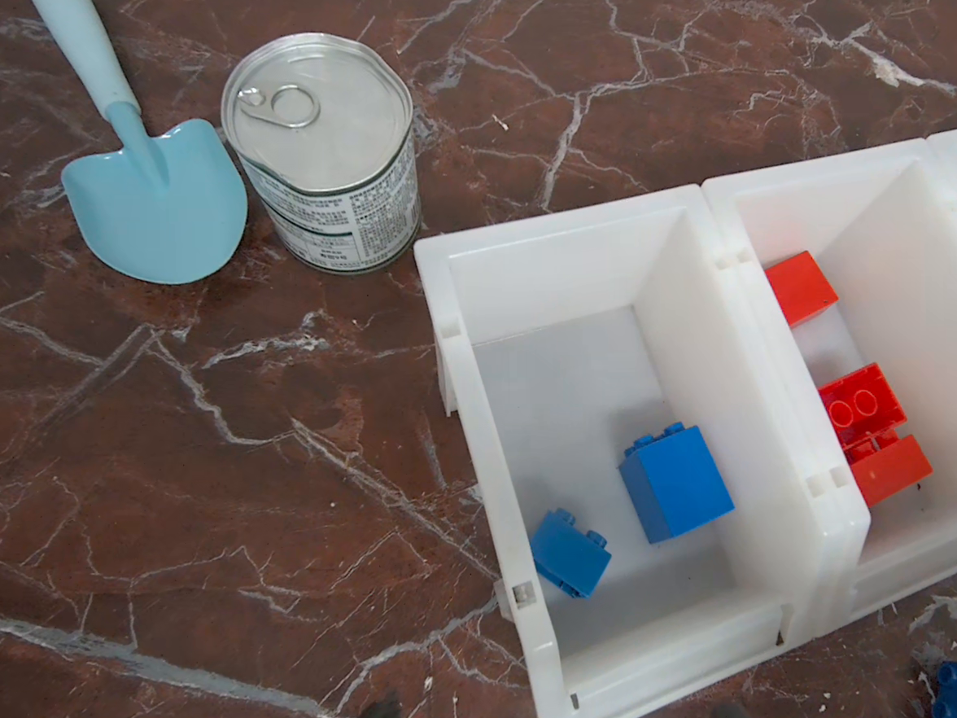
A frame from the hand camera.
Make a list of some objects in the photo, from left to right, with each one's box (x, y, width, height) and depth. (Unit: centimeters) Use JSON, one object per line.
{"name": "metal tin can", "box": [221, 33, 199, 241], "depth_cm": 23.4}
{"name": "blue toy brick", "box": [531, 509, 80, 89], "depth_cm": 22.3}
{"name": "blue toy brick", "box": [619, 422, 116, 121], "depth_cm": 23.9}
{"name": "red toy brick", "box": [765, 252, 73, 75], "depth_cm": 29.7}
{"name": "red toy brick", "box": [819, 363, 88, 87], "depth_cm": 28.1}
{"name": "red toy brick", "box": [851, 431, 82, 76], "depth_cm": 25.7}

